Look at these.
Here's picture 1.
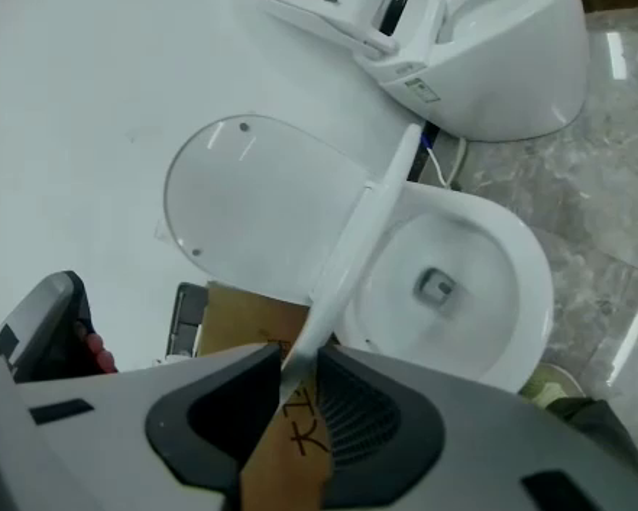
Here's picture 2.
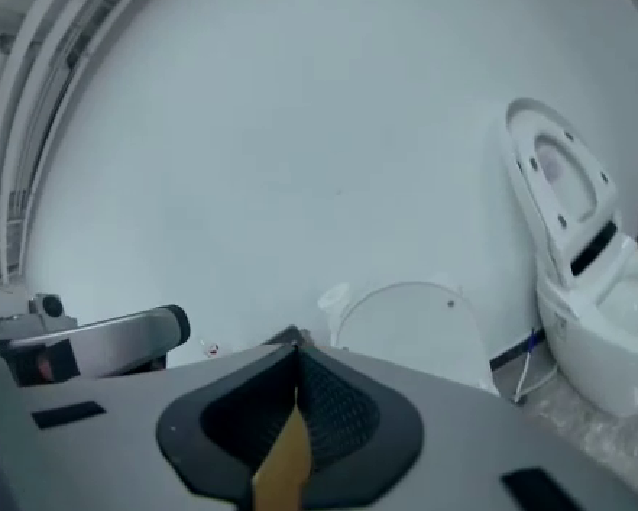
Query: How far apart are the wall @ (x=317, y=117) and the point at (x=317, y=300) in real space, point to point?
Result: They're about 0.656 m apart.
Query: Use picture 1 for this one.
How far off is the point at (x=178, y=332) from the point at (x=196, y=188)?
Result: Around 0.441 m.
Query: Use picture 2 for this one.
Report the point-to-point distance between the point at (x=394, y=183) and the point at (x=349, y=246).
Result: About 0.262 m.
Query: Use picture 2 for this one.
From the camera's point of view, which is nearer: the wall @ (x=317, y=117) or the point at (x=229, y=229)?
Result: It looks like the wall @ (x=317, y=117) is nearer.
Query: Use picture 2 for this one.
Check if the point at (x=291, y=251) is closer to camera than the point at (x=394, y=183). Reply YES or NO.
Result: NO
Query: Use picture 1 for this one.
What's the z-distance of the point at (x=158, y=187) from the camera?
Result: 0.564 m from the camera.
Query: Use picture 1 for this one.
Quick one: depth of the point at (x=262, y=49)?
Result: Roughly 0.505 m.
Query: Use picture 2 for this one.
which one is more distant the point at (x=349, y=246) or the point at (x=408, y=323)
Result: The point at (x=349, y=246), by depth.
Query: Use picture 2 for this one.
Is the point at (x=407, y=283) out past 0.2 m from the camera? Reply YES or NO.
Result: YES
